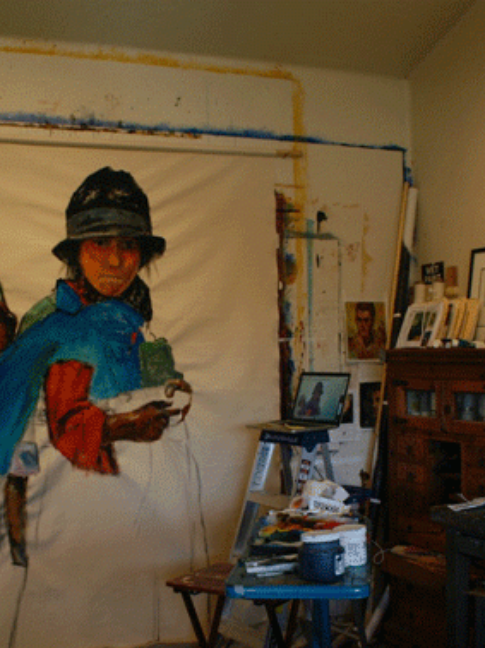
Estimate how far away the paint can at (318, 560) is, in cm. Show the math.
Endpoints: (321, 530), (321, 583)
Actual size ≈ 15.6 cm
Apparent size = 583 − 530 = 53 px
Focal length ≈ 810 px
Distance = focal length × actual size ÷ apparent size = 810 × 15.6 ÷ 53 = 238.4 cm
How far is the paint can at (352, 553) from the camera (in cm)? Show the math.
Endpoints: (351, 524), (355, 582)
Actual size ≈ 18.3 cm
Apparent size = √((355 − 351)² + (582 − 524)²) = 58 px
Distance = focal length × actual size ÷ apparent size = 810 × 18.3 ÷ 58 = 255.6 cm
